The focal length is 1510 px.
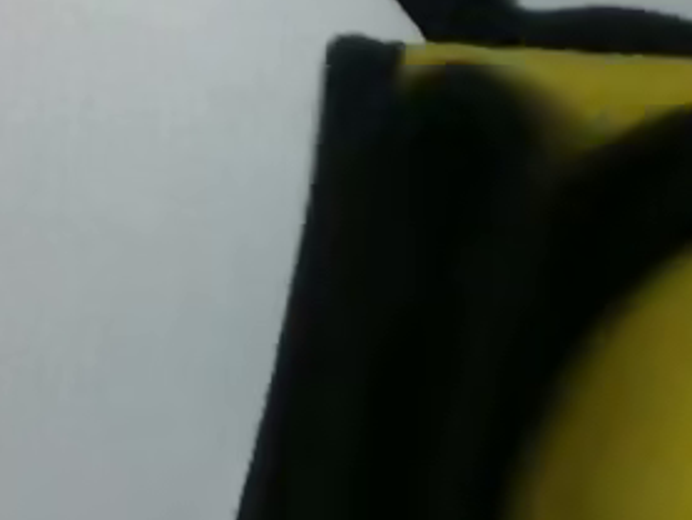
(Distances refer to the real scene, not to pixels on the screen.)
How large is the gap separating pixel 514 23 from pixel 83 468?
0.10m

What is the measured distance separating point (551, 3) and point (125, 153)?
0.227 ft

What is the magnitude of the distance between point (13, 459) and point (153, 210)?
46mm

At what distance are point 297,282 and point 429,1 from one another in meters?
0.04

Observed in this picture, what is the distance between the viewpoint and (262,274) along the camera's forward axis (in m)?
0.23

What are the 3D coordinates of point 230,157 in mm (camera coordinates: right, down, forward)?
(-17, -15, 230)

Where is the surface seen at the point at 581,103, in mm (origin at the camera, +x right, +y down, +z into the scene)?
(32, -21, 203)

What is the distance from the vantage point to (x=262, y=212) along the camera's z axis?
9.00 inches

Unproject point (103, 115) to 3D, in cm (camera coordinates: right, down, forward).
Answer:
(-3.7, -2.2, 23.6)

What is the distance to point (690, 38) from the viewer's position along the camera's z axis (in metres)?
0.21

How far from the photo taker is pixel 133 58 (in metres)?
0.23

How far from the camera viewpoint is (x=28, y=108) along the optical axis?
24.0 cm

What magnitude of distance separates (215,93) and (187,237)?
0.88 inches

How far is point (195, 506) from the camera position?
0.23m

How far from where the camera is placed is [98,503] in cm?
23.9

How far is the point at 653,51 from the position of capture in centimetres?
20.9

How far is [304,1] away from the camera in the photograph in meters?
0.23
